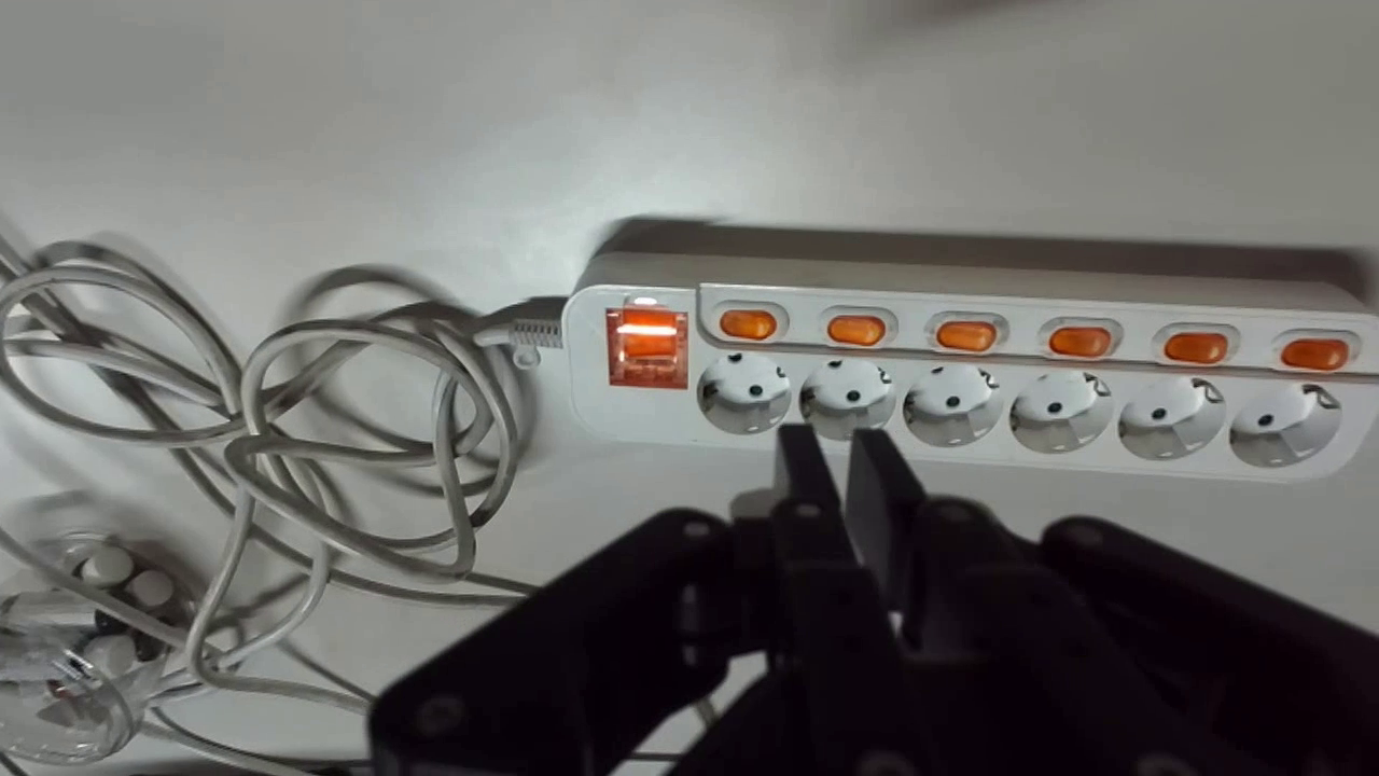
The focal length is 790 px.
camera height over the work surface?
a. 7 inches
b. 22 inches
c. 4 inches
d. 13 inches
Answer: d
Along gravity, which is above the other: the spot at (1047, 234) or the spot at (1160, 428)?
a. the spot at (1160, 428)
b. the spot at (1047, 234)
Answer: a
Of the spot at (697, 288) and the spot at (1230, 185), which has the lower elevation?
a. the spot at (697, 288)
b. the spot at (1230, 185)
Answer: b
